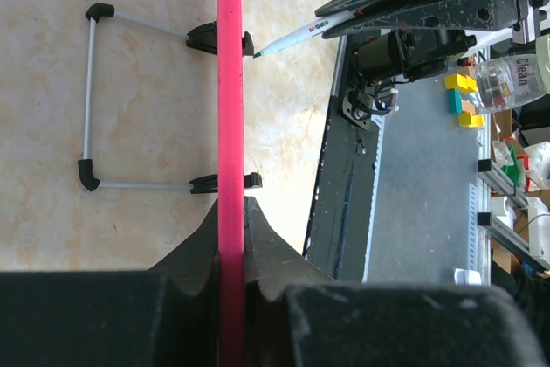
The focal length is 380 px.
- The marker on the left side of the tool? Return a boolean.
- false
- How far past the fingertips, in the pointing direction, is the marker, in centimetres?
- 17.2 centimeters ahead.
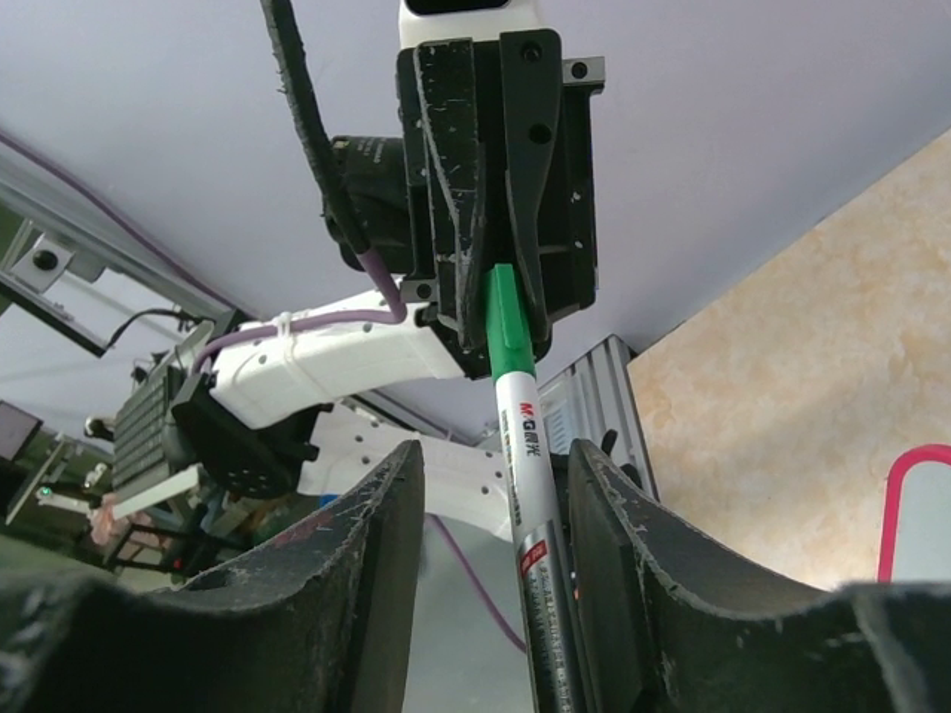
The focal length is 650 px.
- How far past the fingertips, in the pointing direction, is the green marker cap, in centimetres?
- 3.8 centimeters ahead.
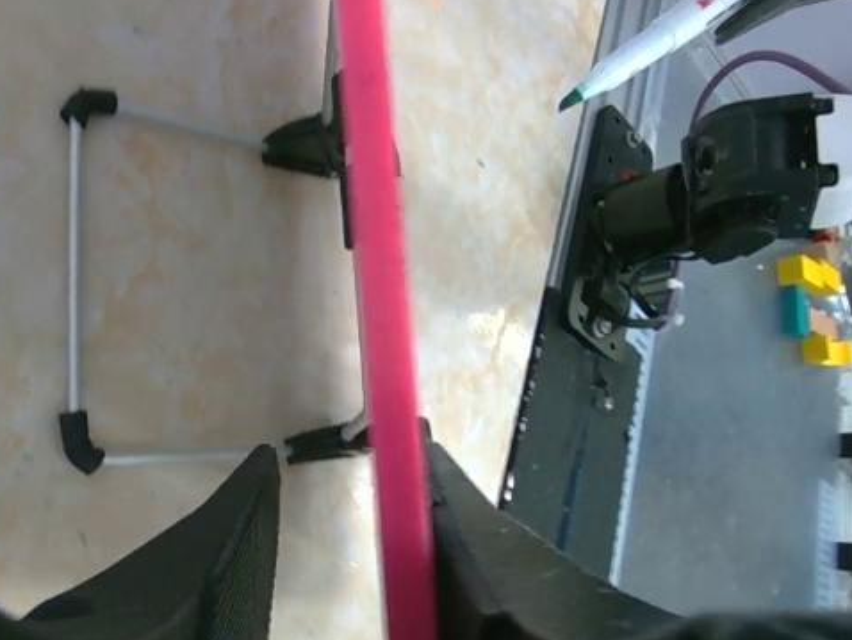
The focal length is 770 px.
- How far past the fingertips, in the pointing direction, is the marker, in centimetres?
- 12.1 centimeters ahead.
